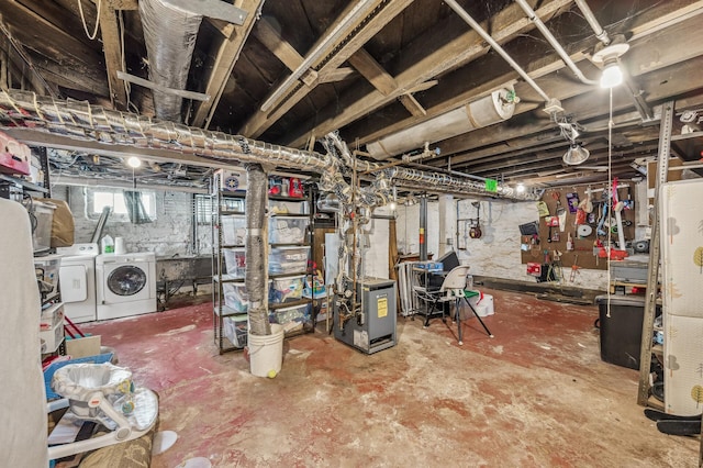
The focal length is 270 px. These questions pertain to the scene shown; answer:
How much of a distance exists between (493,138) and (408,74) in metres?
1.64

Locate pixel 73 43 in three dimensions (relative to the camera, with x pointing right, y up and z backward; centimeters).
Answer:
(-169, 116, -167)

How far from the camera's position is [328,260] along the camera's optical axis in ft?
14.2

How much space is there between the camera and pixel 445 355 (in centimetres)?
308

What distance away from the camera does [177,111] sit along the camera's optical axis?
2.05 metres

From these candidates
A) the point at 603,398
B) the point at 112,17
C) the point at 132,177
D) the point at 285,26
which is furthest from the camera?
the point at 132,177

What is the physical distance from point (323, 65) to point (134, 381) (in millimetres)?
3208

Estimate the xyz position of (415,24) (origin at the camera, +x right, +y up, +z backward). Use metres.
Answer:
(0.38, 1.24, -1.63)

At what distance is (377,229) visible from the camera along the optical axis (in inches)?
178

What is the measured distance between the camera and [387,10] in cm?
122

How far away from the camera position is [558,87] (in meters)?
2.01

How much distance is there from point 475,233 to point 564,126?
4.89m

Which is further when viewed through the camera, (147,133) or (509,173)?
(509,173)

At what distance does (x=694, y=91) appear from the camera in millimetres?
2076

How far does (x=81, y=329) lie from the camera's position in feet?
13.2

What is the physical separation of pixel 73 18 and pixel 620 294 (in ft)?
17.1

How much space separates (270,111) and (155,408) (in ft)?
7.84

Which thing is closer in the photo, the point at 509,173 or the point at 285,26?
the point at 285,26

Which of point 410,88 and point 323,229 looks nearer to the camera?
point 410,88

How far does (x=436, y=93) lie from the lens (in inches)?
86.2

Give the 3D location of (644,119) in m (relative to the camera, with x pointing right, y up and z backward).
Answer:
(2.46, 0.96, -2.30)

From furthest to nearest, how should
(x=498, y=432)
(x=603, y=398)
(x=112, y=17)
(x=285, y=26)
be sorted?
(x=603, y=398)
(x=498, y=432)
(x=285, y=26)
(x=112, y=17)

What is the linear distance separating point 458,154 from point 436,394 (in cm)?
301
